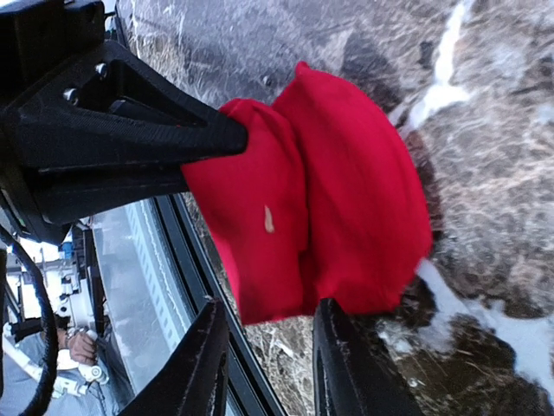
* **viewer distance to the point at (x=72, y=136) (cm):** 7.1
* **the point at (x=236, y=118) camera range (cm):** 10.4
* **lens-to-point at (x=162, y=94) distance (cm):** 10.1
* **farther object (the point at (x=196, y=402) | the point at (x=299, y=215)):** point at (x=299, y=215)
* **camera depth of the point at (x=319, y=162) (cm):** 8.7
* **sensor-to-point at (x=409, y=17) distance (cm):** 6.6
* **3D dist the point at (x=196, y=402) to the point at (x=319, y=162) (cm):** 7.1
